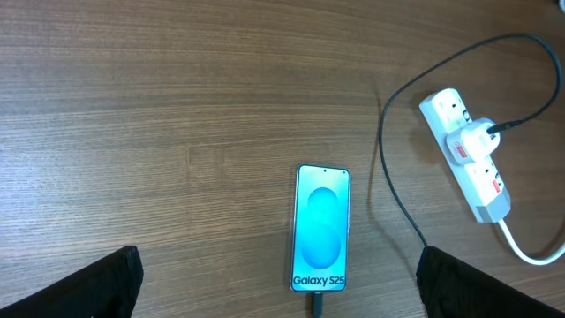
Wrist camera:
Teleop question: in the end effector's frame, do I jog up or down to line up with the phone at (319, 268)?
down

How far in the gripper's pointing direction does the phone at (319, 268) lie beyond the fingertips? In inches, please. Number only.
6.8

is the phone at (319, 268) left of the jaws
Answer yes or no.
no

